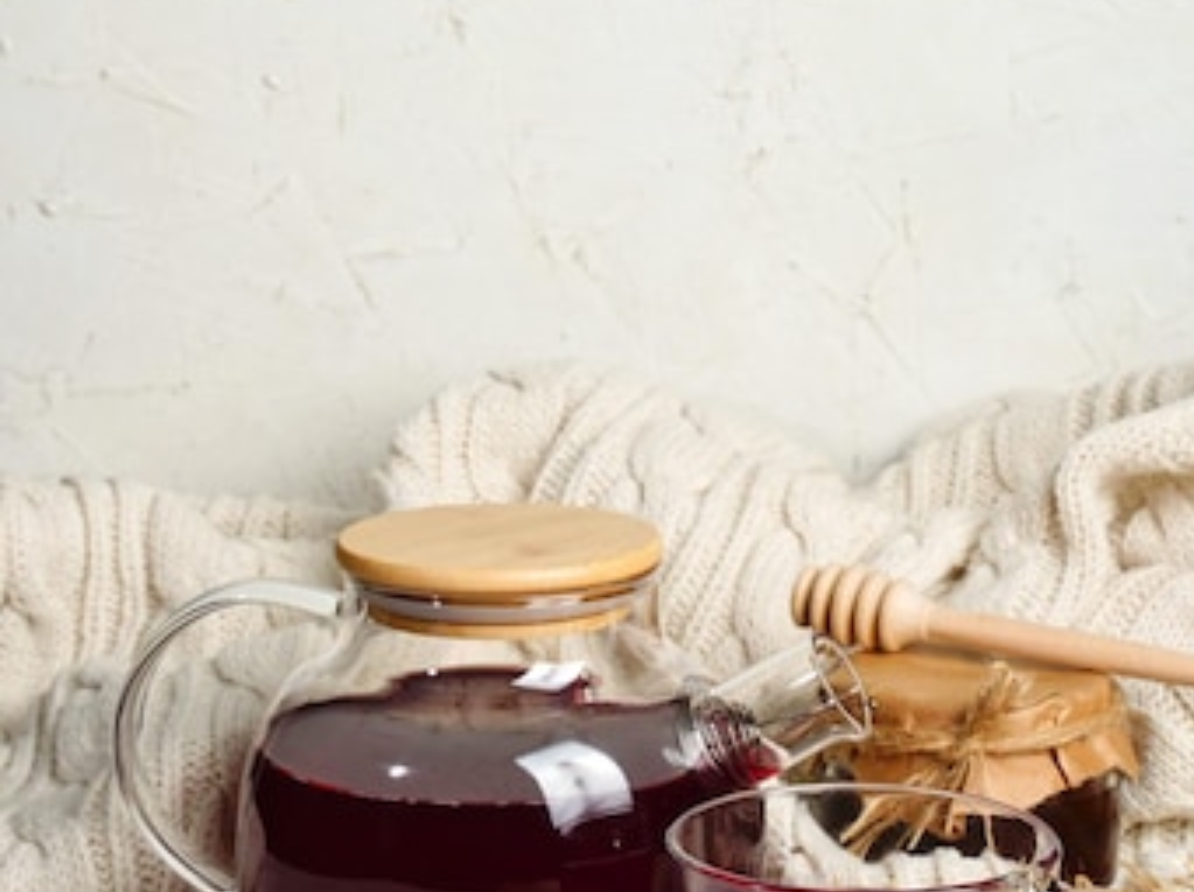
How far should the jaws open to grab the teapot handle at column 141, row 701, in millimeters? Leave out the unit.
68
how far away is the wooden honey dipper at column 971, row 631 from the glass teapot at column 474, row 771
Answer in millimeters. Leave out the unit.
175
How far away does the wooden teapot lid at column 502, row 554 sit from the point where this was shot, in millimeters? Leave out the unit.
1088
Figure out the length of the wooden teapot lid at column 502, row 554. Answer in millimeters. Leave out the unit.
94
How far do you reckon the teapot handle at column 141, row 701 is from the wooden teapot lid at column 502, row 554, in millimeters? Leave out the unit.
150
